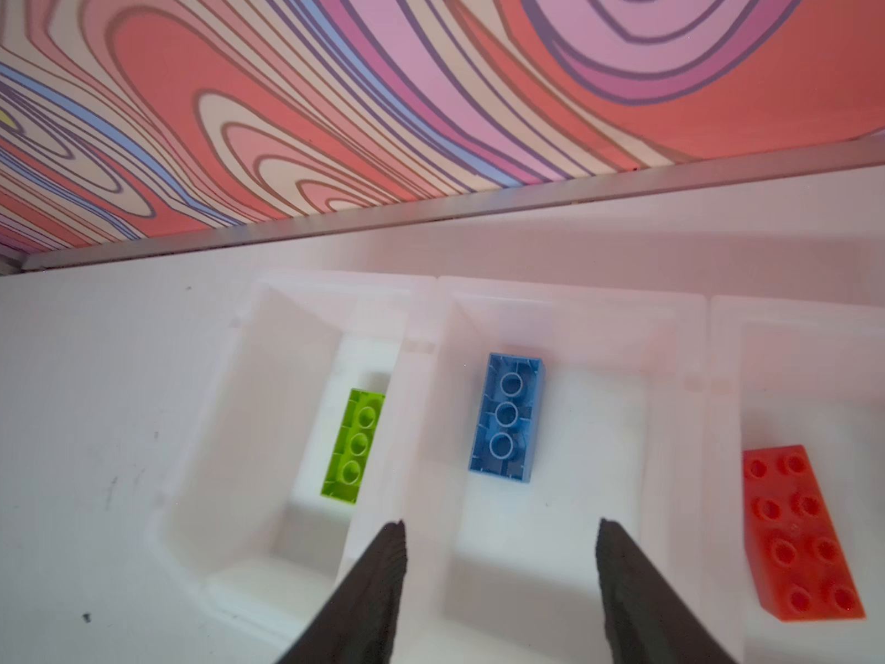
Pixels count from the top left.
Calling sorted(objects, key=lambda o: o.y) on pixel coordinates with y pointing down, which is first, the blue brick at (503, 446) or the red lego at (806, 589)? the blue brick
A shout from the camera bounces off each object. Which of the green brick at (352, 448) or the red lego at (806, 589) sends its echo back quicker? the red lego
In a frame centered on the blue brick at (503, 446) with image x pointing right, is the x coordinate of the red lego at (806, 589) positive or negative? positive
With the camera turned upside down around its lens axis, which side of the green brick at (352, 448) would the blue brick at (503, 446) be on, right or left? left
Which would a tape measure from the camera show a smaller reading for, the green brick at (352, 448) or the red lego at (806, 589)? the red lego
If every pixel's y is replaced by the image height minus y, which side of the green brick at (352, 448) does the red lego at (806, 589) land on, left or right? right
